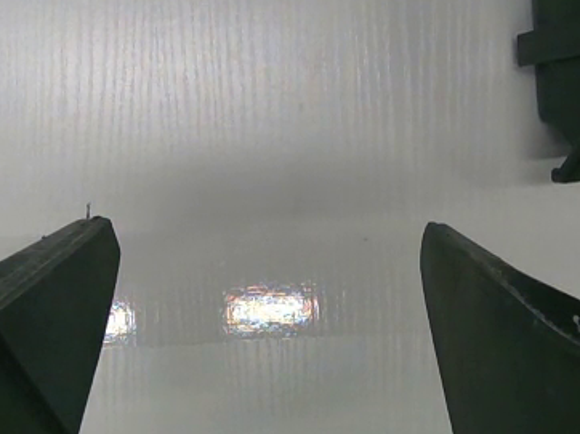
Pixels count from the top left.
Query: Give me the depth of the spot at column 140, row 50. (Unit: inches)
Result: About 10 inches.
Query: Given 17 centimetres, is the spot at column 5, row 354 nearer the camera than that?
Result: Yes.
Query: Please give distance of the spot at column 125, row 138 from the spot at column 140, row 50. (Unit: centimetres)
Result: About 4 centimetres.
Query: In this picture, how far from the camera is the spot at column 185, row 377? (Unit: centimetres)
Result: About 27 centimetres.
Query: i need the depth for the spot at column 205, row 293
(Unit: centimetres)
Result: About 27 centimetres.
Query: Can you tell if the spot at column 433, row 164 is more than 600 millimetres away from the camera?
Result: No.
